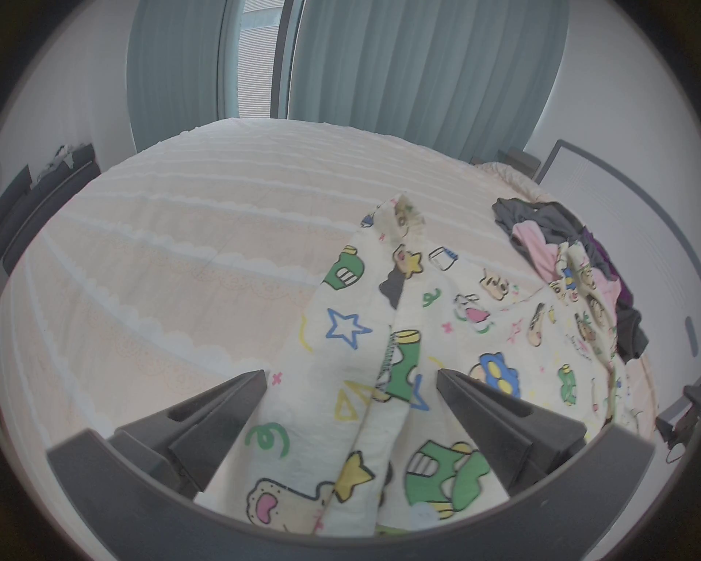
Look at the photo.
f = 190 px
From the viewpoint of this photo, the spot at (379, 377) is 9.1 centimetres away.
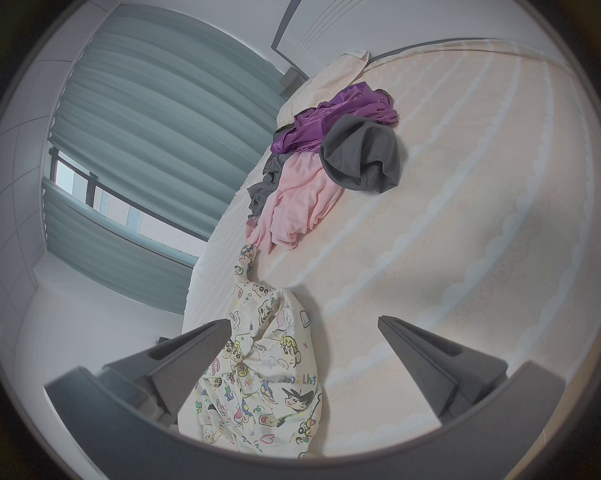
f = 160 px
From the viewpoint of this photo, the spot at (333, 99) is 37.6 centimetres away.
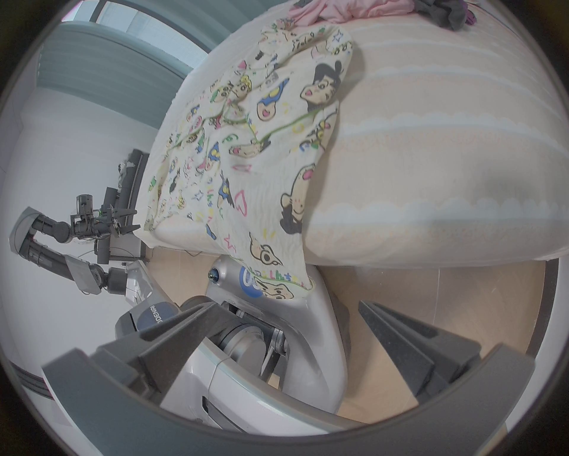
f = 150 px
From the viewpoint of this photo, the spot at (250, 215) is 13.6 centimetres away.
